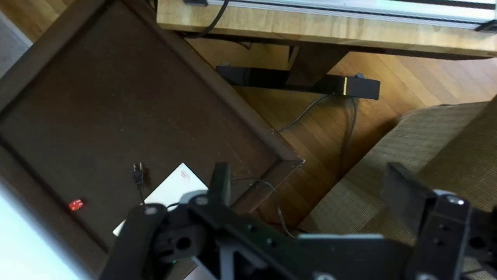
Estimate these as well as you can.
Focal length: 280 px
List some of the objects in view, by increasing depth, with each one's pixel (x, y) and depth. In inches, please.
- wooden desk: [322, 41]; 19.0 in
- white card: [182, 181]; 21.5 in
- wooden desk: [105, 90]; 21.8 in
- red candy: [76, 204]; 21.9 in
- beige fabric chair: [453, 148]; 23.9 in

